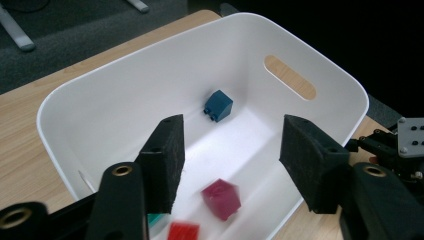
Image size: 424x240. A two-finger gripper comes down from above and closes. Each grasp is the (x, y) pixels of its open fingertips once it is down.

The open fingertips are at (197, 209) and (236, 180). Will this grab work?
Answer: Yes

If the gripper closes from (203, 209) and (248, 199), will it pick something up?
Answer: No

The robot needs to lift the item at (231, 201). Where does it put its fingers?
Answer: [[203, 214], [239, 186]]

